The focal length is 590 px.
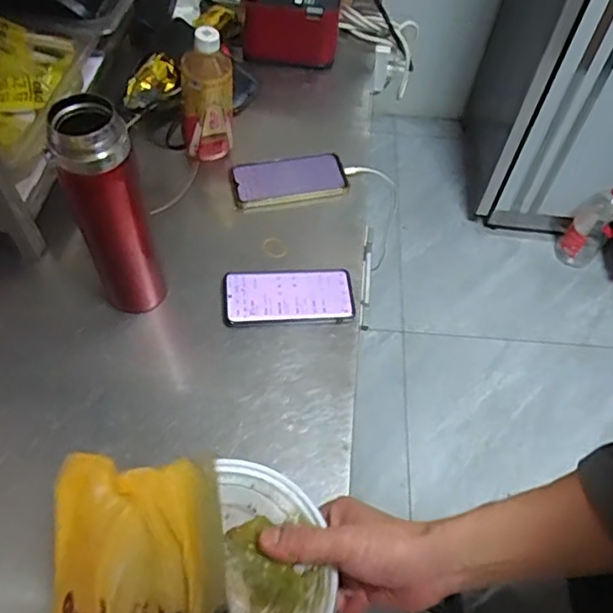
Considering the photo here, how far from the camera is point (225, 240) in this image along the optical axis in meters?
0.96

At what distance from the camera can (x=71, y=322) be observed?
0.76 metres

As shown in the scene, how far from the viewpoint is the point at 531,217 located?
5.881 ft

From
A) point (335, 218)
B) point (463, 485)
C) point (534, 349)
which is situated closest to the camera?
point (335, 218)

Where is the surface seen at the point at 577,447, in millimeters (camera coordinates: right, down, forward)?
(697, 363, 1505)

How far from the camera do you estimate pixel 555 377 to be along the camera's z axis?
158.4 cm

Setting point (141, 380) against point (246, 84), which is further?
point (246, 84)

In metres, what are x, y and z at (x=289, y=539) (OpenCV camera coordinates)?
(-0.013, 0.169, 0.425)

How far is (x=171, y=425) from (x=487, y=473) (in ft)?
3.41

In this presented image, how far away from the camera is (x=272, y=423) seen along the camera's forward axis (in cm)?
65.3

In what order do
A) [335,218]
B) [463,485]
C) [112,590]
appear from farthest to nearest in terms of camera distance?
[463,485] → [335,218] → [112,590]

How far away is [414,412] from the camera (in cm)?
150.6

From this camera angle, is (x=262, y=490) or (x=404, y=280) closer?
(x=262, y=490)

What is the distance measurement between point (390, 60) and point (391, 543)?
3.110ft

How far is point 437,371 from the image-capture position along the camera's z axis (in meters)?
1.56

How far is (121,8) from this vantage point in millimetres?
915

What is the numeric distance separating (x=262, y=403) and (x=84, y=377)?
21.6 centimetres

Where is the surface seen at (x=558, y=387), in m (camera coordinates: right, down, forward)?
(0.674, 0.218, 1.566)

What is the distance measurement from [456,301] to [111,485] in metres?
1.36

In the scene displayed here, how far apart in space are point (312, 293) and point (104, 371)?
26.9cm

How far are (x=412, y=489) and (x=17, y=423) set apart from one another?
3.249 feet

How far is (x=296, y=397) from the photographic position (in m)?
0.68

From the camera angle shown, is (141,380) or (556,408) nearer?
(141,380)
